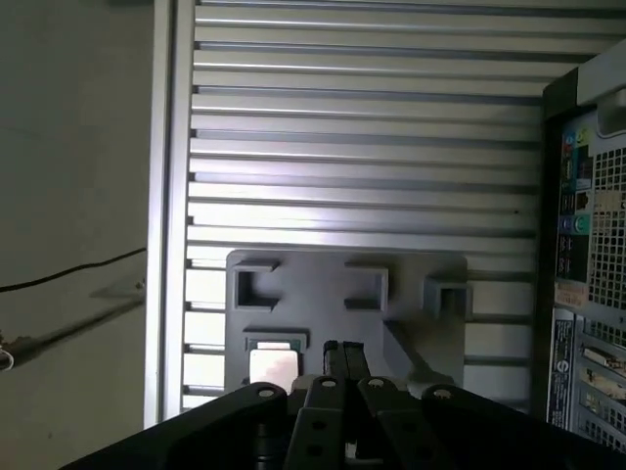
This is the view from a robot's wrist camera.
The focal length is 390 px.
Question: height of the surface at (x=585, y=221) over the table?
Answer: Approx. 5.2 centimetres

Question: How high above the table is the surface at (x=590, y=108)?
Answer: Approx. 5.2 centimetres

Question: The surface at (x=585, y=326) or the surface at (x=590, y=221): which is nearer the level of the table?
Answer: The surface at (x=585, y=326)

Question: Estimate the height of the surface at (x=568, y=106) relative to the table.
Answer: Approx. 4.6 centimetres

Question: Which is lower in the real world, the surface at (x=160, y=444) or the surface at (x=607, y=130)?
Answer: The surface at (x=607, y=130)

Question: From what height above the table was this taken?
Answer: Approx. 35.3 centimetres

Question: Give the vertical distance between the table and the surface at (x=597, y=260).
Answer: Approx. 6.7 centimetres

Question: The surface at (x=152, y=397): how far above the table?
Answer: Approx. 0.0 centimetres

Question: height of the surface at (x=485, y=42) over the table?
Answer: Approx. 0.0 centimetres

